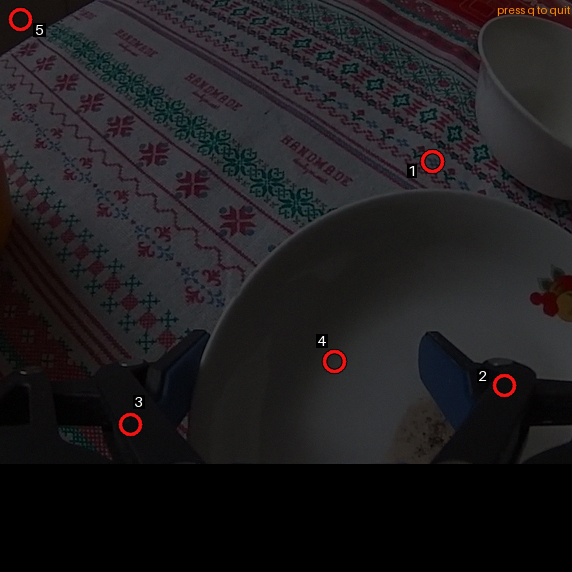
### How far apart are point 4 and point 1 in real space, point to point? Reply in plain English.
It's about 0.116 m.

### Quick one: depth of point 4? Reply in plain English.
About 0.155 m.

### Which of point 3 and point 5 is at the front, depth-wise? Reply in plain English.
Point 3 is in front.

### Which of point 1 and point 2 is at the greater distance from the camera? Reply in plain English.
The farther one is point 1.

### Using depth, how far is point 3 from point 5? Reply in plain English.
Around 0.900 m, point to point.

